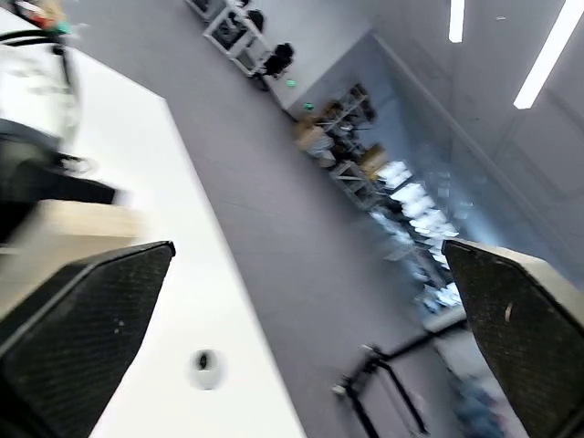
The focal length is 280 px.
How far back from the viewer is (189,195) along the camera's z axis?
0.59 meters

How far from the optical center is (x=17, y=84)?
41.4 cm

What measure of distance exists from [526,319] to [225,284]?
48.9 cm

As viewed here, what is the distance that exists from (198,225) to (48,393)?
1.716ft

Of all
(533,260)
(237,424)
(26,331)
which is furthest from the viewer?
(237,424)

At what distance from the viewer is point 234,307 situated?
19.16 inches

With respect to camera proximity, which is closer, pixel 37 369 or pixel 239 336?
pixel 37 369

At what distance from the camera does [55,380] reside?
5.1cm

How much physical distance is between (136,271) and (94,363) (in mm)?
24

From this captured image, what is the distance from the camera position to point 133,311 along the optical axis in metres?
0.07

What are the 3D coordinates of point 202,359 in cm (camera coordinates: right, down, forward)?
(-14.1, 17.7, 38.4)

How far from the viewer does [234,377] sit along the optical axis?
1.343 ft

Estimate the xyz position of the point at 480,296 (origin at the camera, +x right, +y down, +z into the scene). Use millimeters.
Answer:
(49, 18, 78)

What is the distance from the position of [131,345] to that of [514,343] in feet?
0.31

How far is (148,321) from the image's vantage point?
0.268 feet

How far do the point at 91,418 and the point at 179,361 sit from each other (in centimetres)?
34.5

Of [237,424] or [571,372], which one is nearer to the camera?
[571,372]

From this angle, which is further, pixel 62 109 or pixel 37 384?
pixel 62 109

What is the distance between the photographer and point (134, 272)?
75mm

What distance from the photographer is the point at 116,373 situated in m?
0.07

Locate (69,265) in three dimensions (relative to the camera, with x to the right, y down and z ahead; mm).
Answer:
(-53, 8, 63)

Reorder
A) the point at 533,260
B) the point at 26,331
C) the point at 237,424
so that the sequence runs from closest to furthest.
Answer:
the point at 26,331 < the point at 533,260 < the point at 237,424

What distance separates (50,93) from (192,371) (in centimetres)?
50.9
